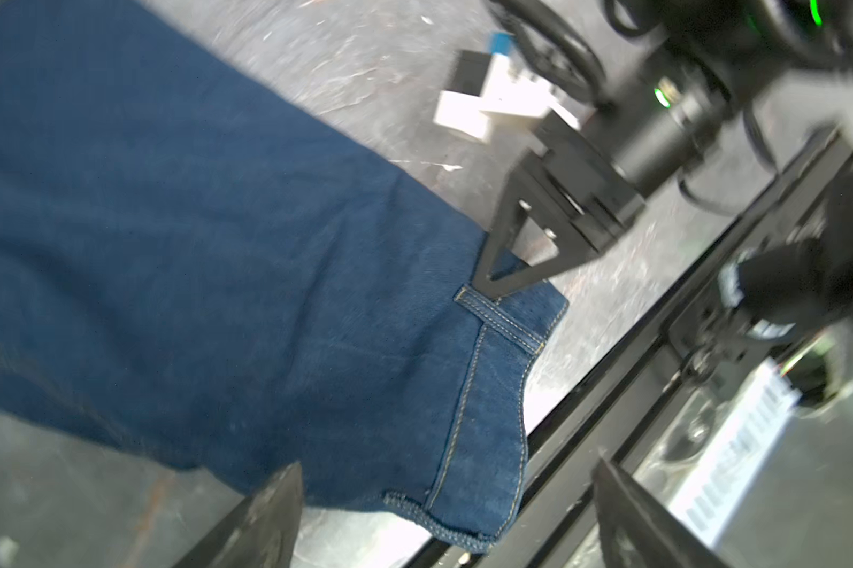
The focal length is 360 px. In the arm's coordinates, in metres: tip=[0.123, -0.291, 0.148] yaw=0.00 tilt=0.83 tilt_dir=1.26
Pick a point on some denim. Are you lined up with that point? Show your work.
Denim: at (467, 476)
Where the gripper would land if lowered vertically: (380, 432)
Error right in the picture: about 0.044 m
Error up in the picture: about -0.020 m
Picture right, in the arm's axes = (cos(yaw), sin(yaw)) = (cos(0.00), sin(0.00)) = (1.000, 0.000)
Picture up, in the arm's axes = (-sin(yaw), cos(yaw)) = (0.000, 1.000)
Move = error right * picture right + error up * picture up = 0.044 * (1.000, 0.000) + (-0.020) * (0.000, 1.000) = (0.044, -0.020) m
Target = tip + move = (0.123, -0.291) + (0.044, -0.020) = (0.167, -0.311) m
Length of the move = sqrt(0.044^2 + (-0.020)^2) = 0.048 m
Lined up (within 0.02 m)? 0.048 >= 0.02, so no
